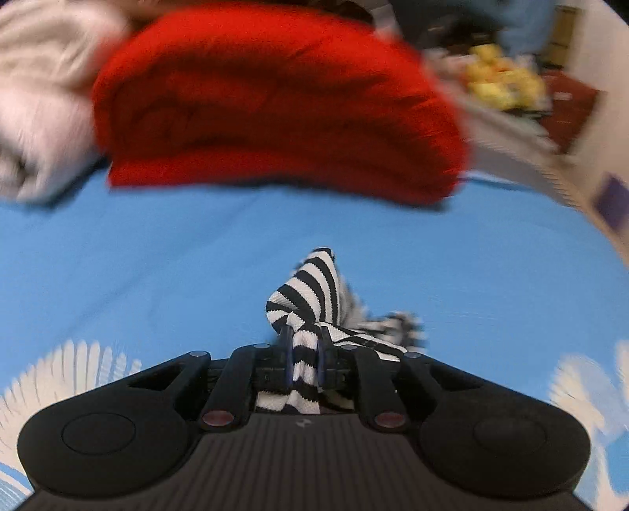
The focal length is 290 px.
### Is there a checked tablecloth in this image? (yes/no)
No.

### Taking depth into account, what's the distance between the point at (173,231) and the point at (475,98)? (in millimetres)
1060mm.

### Camera-to-striped garment range? (in millimetres)
167mm.

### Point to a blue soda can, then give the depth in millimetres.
Not visible.

### Camera distance of the red blanket at (275,102)? (in millimetres)
300mm.

### What's farther from the viewpoint: the point at (459,239) or the point at (366,116)?
The point at (459,239).

